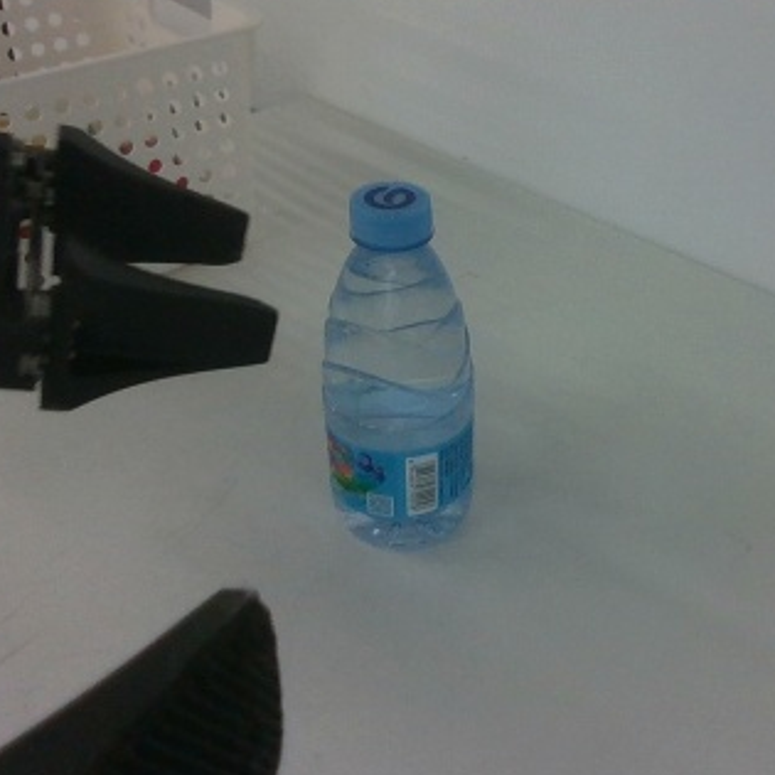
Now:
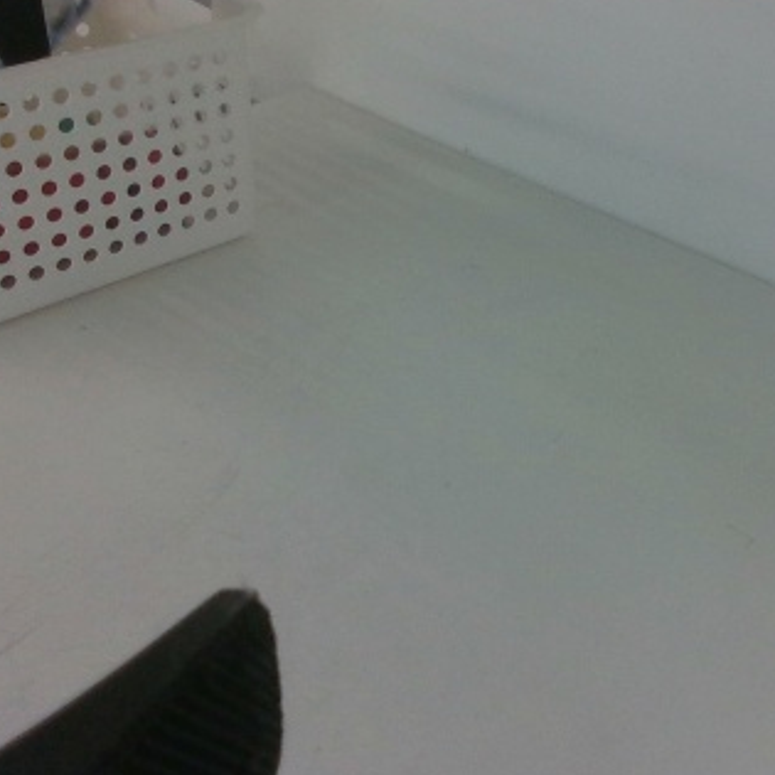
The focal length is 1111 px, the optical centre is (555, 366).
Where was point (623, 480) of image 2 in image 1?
[623, 486]
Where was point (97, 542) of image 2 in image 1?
[97, 549]
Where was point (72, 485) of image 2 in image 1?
[72, 493]
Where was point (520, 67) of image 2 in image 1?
[519, 75]
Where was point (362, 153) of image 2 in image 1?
[362, 162]
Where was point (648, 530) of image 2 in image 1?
[648, 535]
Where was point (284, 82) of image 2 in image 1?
[284, 92]
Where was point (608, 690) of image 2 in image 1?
[609, 695]
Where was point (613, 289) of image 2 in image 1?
[613, 295]
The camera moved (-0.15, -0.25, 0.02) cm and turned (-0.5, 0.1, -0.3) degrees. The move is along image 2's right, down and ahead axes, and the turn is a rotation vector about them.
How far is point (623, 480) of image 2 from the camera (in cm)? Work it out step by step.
Match in image 1: (623, 486)
Lens distortion: small
Corrected for the turn = (623, 486) rotated by (0.5, -0.1, 0.3) degrees = (620, 477)
Parallax in x = 620 - 623 = -3 px, too small to triangulate
Estimated depth ≈ 55.9 cm
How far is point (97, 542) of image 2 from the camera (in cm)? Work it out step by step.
Match in image 1: (97, 549)
Lens distortion: small
Corrected for the turn = (97, 549) rotated by (0.5, -0.1, 0.3) degrees = (94, 537)
Parallax in y = 537 - 542 = -5 px, too small to triangulate
Estimated depth ≈ 49.9 cm
